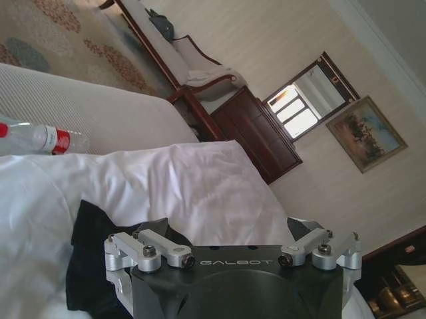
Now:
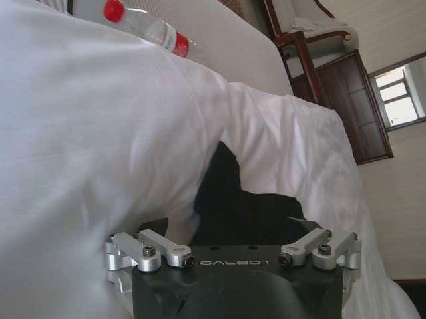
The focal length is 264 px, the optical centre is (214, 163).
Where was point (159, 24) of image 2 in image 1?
[41, 129]
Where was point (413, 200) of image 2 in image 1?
[333, 191]
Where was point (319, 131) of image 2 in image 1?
[207, 163]
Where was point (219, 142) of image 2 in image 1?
[81, 200]
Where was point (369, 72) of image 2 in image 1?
[262, 99]
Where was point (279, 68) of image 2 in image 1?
[177, 120]
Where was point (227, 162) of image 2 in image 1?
[92, 211]
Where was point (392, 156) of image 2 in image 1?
[301, 161]
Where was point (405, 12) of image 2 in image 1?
[271, 51]
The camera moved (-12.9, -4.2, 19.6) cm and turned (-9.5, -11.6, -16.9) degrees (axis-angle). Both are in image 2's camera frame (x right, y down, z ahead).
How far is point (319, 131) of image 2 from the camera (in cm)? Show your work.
Same point in image 1: (207, 163)
Lens distortion: small
Corrected for the turn = (207, 163) rotated by (9.5, 11.6, 16.9) degrees = (267, 125)
Shift in x = 267 - 319 = -52 px
Pixels from centre = 267 - 214 = 53 px
Depth = (focal length * move right - pixels from centre * move ahead) / shift = (264 * (-12.9) - 53 * 19.6) / (-52) = (-3405.6 - 1038.8) / (-52) = -4444.4 / (-52) = 85.5 cm
